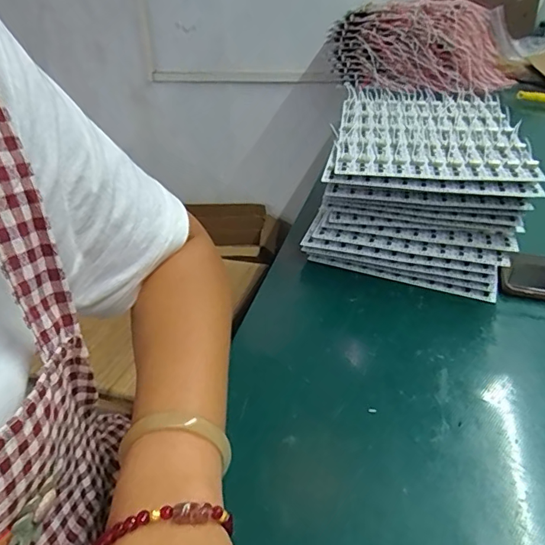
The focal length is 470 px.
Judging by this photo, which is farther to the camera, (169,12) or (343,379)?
(169,12)

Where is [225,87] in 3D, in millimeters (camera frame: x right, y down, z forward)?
(-149, -597, 1530)

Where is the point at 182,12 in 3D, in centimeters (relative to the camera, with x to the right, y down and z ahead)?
(-27.3, -79.7, 146.1)

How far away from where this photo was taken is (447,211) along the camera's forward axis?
1.501 ft

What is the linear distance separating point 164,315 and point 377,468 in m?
0.175

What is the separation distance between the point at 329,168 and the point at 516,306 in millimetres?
231

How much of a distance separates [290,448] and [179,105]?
143.1cm

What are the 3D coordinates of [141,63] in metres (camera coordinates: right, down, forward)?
(-0.401, -0.644, 1.475)

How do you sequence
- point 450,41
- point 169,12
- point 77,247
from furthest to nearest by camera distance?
point 169,12 > point 450,41 > point 77,247

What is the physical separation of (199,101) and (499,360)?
1.396 meters

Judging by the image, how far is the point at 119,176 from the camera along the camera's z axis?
306 millimetres

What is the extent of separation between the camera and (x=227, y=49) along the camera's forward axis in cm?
148.7

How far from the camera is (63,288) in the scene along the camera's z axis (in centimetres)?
23.9

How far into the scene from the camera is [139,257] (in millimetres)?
322

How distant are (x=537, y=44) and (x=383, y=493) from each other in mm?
1271

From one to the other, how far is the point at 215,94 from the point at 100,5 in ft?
1.295

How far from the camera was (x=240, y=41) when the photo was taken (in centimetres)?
147.5

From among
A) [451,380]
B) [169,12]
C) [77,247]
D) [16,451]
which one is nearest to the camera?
[16,451]

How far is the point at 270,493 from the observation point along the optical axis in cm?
29.2

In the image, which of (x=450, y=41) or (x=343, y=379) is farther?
(x=450, y=41)

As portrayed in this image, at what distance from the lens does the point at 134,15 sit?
142.5 centimetres

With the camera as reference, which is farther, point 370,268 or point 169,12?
point 169,12

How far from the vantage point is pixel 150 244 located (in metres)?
0.324
